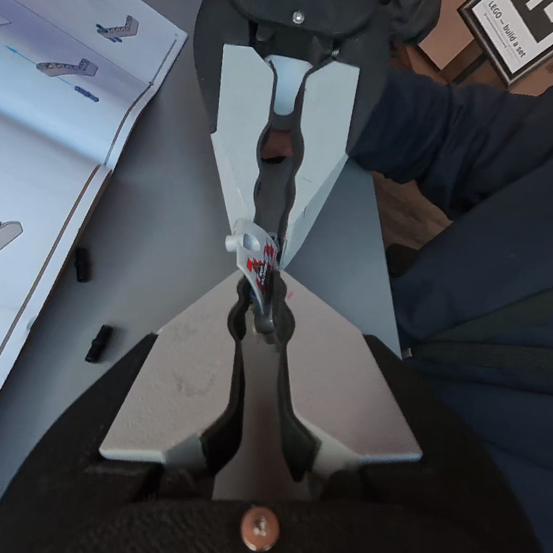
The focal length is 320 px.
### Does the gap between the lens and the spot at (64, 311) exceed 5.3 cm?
Yep

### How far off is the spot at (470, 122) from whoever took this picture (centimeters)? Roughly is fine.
~35 cm

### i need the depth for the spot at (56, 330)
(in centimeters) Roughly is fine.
~13 cm

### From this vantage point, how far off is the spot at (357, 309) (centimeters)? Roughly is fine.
~25 cm

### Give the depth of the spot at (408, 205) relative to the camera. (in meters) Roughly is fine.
~2.39 m

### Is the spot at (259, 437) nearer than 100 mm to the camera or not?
Nope

